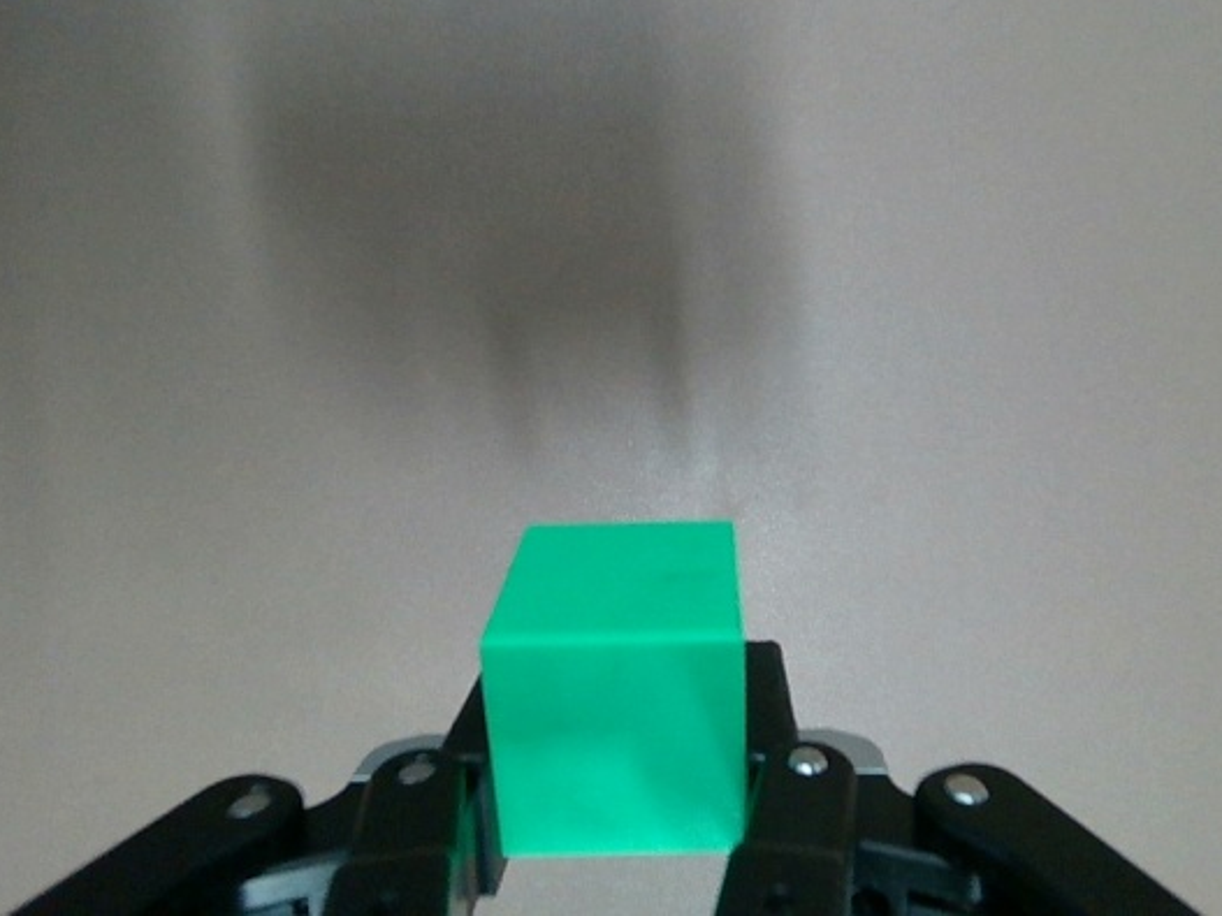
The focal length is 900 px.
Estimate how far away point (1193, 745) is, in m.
0.274
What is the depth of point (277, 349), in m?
0.243
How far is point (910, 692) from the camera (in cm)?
26.6
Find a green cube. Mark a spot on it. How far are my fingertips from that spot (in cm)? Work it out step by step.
Where the fingertips would meet: pixel (635, 689), depth ≈ 16.4 cm
Green cube: pixel (613, 638), depth ≈ 12.1 cm
Ahead = object depth - fingertip depth = 12.1 - 16.4 = -4.3 cm
Right of the fingertips ≈ 0.0 cm
Down from the fingertips ≈ -2.3 cm
Distance = sqrt(ahead^2 + right^2 + down^2) = sqrt((-4.3)^2 + 0.0^2 + (-2.3)^2) = 4.9 cm
